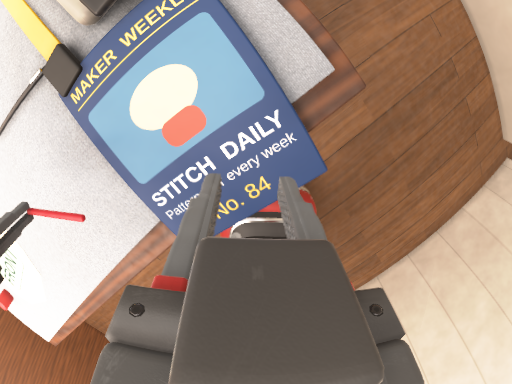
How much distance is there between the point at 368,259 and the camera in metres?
1.483

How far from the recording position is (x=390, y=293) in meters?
1.394

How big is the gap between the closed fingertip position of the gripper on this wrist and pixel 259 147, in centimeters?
14.4

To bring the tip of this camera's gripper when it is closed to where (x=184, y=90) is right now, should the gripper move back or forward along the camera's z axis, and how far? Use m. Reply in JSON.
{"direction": "forward", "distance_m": 0.092}

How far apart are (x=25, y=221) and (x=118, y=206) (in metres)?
0.168

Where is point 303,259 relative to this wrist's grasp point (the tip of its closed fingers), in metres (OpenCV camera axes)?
(0.014, 0.018, -0.124)

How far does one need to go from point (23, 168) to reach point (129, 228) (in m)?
0.277

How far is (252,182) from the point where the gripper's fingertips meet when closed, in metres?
0.158

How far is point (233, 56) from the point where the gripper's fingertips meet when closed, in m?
0.176

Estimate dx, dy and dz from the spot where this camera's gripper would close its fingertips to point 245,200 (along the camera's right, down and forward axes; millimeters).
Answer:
(-11, 17, 171)

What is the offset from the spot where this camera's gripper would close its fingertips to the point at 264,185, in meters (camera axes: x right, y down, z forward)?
(0.016, -0.004, 0.161)

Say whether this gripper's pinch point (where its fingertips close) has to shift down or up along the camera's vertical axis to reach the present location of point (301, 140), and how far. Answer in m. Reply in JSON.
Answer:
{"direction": "up", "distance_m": 0.064}

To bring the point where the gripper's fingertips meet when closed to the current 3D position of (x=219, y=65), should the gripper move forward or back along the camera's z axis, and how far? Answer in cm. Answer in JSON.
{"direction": "forward", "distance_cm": 8.1}

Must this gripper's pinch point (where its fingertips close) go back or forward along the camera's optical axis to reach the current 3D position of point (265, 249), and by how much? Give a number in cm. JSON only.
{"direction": "back", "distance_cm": 12.1}

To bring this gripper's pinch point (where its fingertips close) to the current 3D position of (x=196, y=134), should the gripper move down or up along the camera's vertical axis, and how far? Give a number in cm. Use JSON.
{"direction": "up", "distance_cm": 7.0}

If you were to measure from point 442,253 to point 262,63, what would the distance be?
5.849ft

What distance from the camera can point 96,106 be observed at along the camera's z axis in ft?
0.840

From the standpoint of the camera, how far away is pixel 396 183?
121.2 centimetres

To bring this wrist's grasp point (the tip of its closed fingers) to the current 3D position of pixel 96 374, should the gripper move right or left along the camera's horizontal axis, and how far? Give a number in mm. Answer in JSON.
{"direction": "left", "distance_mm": 31}

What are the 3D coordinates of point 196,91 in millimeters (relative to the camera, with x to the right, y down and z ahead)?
(-73, -123, 263)
